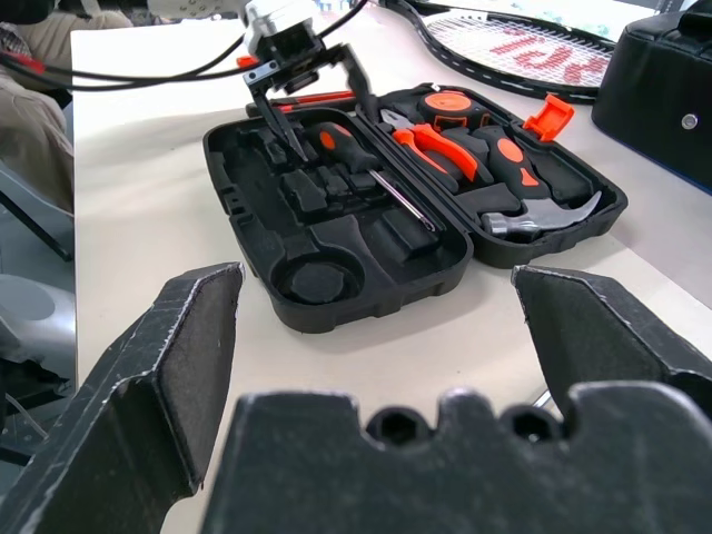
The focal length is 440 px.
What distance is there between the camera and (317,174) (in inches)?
14.38

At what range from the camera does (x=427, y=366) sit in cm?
25.6

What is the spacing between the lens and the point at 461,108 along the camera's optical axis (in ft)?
1.411

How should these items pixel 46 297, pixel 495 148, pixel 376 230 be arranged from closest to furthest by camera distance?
pixel 376 230 < pixel 495 148 < pixel 46 297

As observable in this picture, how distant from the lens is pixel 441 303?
290 millimetres

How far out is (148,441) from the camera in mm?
61

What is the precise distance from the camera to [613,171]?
424 millimetres

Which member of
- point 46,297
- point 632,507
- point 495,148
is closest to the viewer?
point 632,507

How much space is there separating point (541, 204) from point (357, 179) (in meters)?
0.140

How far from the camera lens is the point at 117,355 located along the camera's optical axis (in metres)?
0.062

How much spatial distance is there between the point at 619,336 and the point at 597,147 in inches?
18.43

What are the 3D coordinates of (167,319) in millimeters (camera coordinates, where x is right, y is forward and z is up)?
(-28, 67, -8)

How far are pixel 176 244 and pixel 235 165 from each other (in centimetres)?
9.7

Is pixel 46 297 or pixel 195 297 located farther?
pixel 46 297

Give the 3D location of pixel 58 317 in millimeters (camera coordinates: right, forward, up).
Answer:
(-334, 498, -61)

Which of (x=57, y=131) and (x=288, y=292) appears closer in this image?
(x=288, y=292)

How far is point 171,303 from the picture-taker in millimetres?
72

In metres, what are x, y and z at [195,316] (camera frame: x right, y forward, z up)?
(-0.025, 0.071, -0.008)

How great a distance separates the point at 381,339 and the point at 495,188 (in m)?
0.160

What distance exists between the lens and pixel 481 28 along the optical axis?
28.41 inches

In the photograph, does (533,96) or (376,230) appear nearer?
(376,230)

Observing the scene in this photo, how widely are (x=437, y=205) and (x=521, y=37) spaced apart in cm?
52.3

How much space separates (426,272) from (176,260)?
17.5cm
